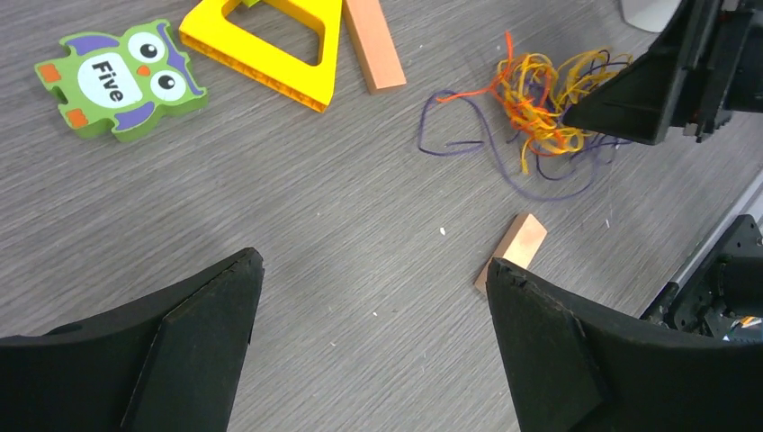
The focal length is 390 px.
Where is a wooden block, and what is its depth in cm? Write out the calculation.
Pixel: (363, 18)
Endpoints: (355, 49), (391, 37)
Apparent size = √((391 - 355)² + (49 - 37)²) = 38 px
Actual size ≈ 2.9 cm
Distance from the camera = focal length × actual size / apparent size = 390 × 2.9 / 38 = 29.8 cm
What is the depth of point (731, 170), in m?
0.472
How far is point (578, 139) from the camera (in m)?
0.349
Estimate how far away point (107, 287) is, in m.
0.208
